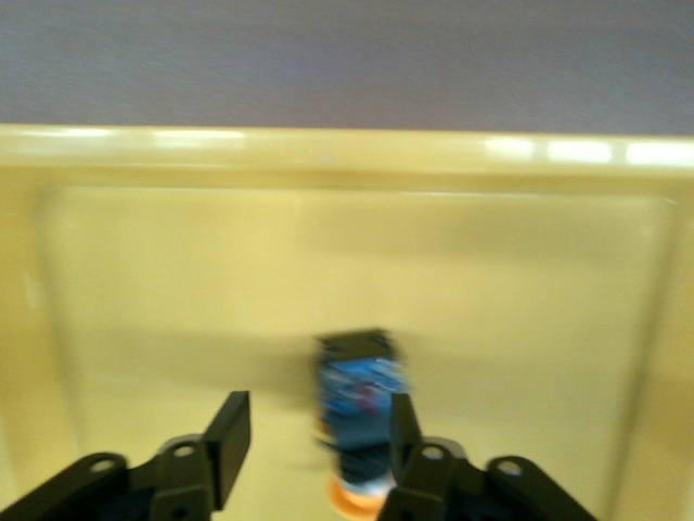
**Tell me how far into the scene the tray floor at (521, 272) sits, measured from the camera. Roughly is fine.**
Roughly 19cm from the viewpoint.

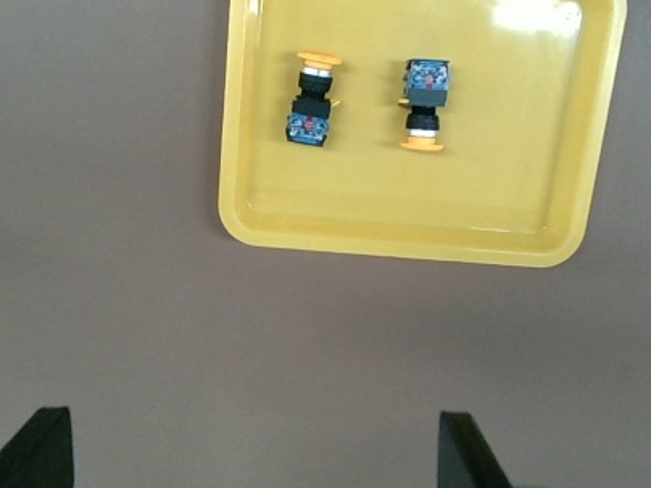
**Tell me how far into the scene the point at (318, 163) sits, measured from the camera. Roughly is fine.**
Roughly 57cm from the viewpoint.

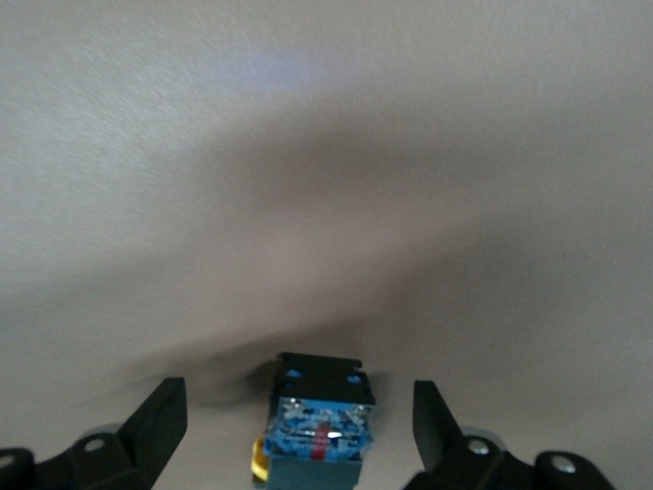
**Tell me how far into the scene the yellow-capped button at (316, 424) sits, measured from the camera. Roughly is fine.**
Roughly 13cm from the viewpoint.

